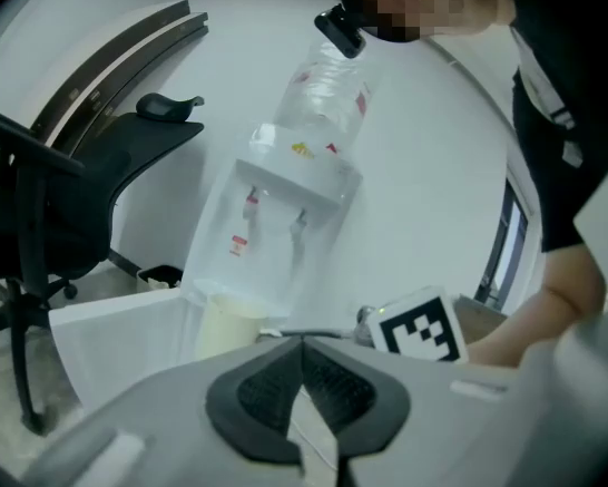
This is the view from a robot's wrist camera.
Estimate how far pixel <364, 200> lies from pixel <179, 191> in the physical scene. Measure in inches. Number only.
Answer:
36.8
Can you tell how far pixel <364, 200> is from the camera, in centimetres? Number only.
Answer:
81.8
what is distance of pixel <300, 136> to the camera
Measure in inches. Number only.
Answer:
12.7
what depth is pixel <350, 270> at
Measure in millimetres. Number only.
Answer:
843
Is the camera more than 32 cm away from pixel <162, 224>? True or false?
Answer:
True
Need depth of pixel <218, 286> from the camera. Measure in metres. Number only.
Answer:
0.346
